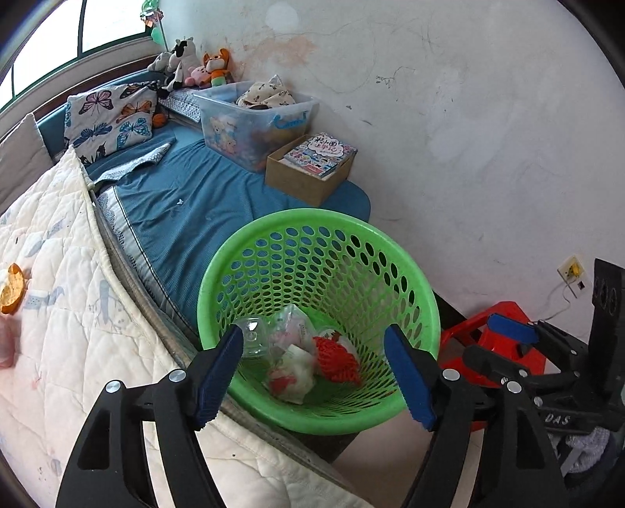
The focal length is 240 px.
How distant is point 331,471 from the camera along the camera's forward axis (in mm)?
139

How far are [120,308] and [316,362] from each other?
288mm

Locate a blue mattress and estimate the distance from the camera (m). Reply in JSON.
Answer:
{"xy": [188, 203], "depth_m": 0.660}

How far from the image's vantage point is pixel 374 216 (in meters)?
0.918

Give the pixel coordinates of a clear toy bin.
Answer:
(258,117)

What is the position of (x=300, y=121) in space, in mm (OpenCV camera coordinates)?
(-40, -512, 744)

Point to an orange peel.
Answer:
(12, 289)

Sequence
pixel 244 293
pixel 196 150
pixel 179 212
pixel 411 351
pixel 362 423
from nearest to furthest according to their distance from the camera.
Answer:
pixel 411 351 < pixel 362 423 < pixel 244 293 < pixel 179 212 < pixel 196 150

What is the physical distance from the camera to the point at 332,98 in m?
0.716

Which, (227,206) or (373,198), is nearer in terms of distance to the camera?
(227,206)

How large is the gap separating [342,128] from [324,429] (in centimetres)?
88.4

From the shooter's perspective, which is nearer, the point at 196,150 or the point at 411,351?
the point at 411,351

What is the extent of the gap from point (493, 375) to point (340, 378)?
26.2 cm

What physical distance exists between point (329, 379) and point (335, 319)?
0.144 m

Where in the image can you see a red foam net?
[336,362]

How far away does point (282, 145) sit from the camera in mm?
762

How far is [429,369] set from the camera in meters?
0.078

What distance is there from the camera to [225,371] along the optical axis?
8.8cm

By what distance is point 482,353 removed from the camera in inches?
4.87

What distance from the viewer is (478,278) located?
74.2 centimetres

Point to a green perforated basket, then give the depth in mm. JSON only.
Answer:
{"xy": [418, 289], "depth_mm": 285}

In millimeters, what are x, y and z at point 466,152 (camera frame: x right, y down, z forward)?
(463, -338, 548)

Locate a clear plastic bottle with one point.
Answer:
(254, 336)
